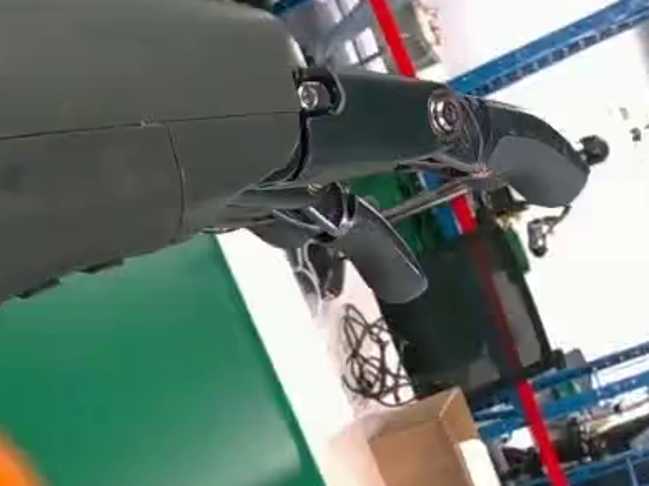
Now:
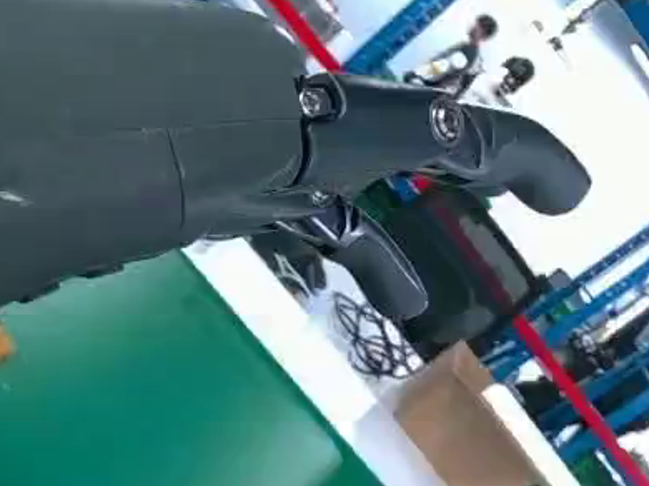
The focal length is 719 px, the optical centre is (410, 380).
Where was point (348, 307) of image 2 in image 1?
[357, 321]
